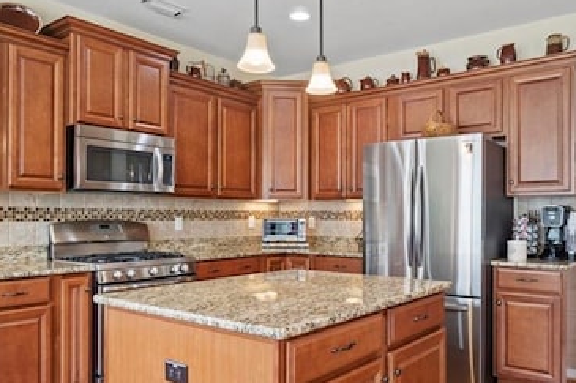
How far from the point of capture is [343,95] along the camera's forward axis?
4.64 metres

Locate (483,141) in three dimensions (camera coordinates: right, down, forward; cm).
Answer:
(134, -34, 336)

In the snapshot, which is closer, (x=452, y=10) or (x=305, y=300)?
(x=305, y=300)

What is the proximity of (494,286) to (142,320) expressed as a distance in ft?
8.46

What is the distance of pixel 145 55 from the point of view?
12.4ft

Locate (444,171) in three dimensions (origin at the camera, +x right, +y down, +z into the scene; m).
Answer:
(1.12, -0.14, 3.51)

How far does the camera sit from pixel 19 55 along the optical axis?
3.17m

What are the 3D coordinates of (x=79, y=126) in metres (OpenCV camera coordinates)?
(-1.35, -0.42, 3.35)

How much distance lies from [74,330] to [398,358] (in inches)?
81.4

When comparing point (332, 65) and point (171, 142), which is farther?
point (332, 65)

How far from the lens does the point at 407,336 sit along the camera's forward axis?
203 centimetres

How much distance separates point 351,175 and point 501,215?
4.63ft

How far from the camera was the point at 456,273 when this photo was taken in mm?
3405

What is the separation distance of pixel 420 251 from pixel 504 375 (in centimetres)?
104

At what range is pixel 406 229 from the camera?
145 inches

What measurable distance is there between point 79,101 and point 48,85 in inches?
7.9

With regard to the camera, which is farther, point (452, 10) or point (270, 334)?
point (452, 10)

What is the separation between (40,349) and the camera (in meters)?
2.90

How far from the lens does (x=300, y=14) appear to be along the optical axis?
385 cm

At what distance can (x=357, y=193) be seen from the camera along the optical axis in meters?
4.50

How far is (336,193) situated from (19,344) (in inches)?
110

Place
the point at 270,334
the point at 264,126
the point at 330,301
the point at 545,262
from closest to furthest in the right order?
1. the point at 270,334
2. the point at 330,301
3. the point at 545,262
4. the point at 264,126

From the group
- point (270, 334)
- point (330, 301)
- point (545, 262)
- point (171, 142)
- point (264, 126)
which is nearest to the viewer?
point (270, 334)
